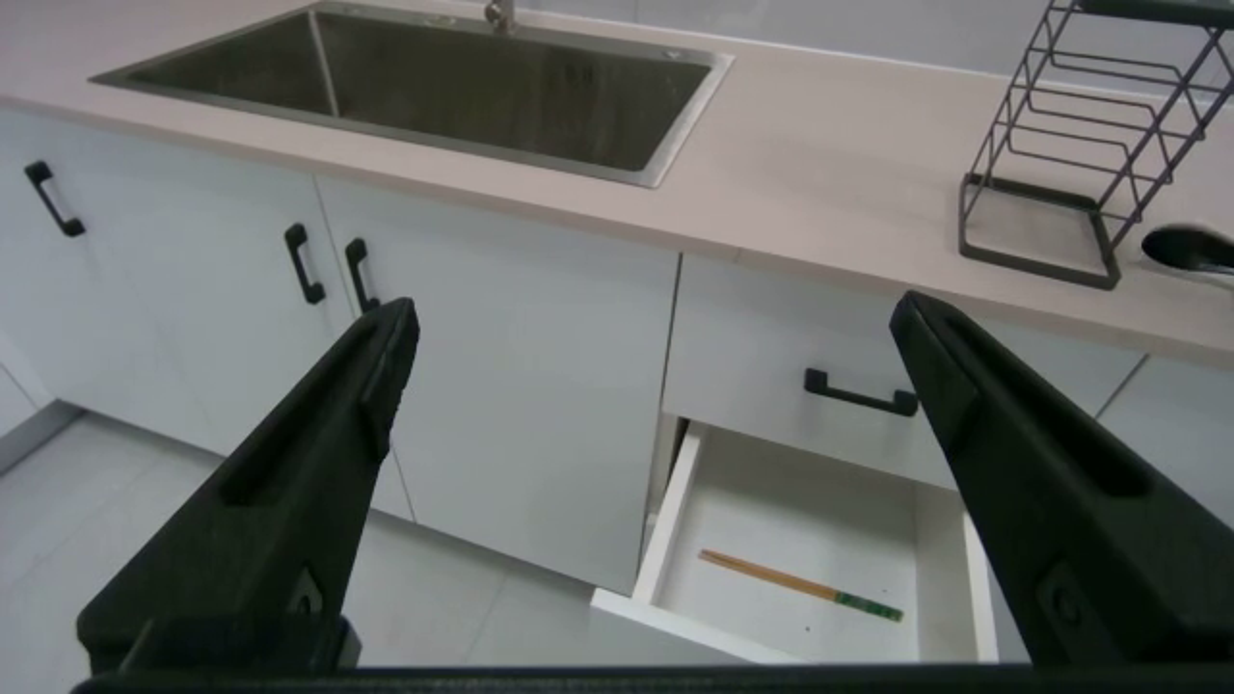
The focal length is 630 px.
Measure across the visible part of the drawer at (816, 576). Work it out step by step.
Real size ≈ 32.8 cm
Opposite edges: (654, 533), (993, 623)
Size in the image = √((993 - 654)² + (623 - 533)²) = 351 px
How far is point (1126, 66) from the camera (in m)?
0.877
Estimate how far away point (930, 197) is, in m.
0.616
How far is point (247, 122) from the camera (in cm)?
66.3
